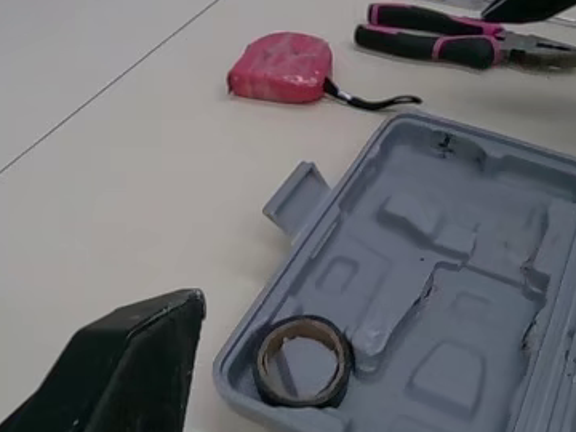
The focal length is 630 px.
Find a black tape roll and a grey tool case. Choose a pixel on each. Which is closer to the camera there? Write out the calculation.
Black tape roll: at (308, 327), depth ~ 26.5 cm
Grey tool case: at (474, 264), depth ~ 30.1 cm
Depths: 26.5 < 30.1
Closer: black tape roll
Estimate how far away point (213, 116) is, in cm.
39.0
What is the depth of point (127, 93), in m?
0.404
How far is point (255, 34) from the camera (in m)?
0.456
